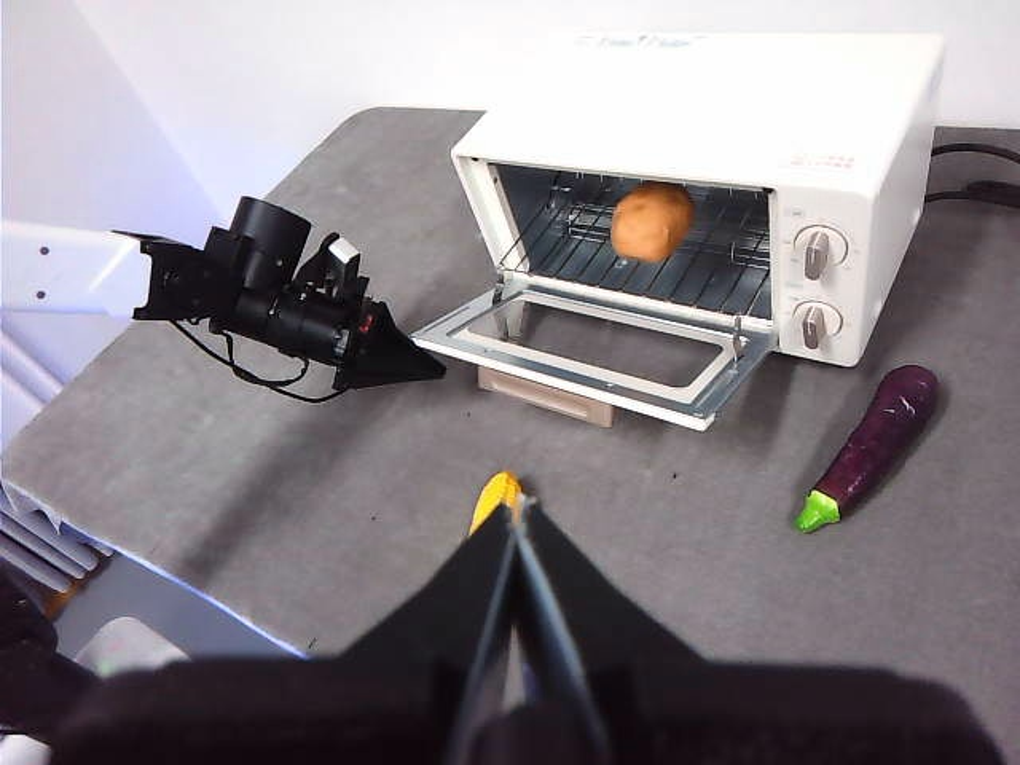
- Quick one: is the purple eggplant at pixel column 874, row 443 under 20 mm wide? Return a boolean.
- False
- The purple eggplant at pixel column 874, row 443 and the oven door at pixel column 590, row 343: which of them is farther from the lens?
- It's the oven door.
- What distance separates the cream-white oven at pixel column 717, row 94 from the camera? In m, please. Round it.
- Maybe 0.59 m.
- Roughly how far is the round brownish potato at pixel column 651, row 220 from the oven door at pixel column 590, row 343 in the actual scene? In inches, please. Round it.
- About 6 in.
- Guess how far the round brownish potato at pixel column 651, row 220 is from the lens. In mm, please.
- Close to 607 mm.
